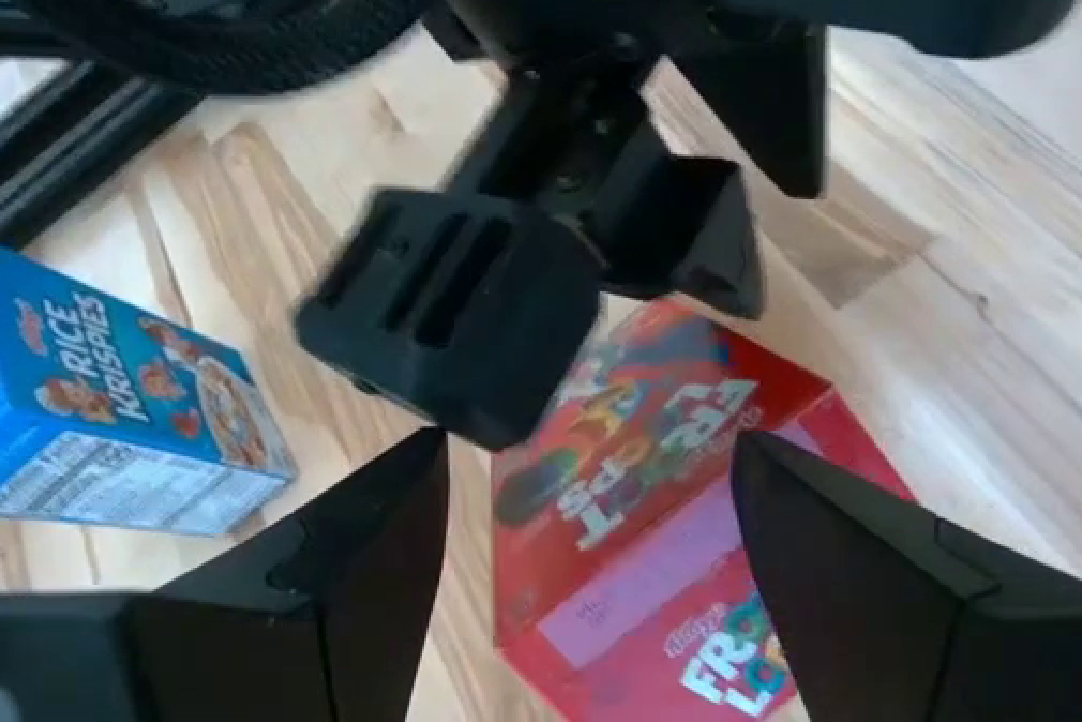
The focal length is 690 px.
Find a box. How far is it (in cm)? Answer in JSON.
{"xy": [67, 412], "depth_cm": 19.6}
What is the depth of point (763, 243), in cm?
25.1
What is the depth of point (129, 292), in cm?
34.8
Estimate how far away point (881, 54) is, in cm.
26.0
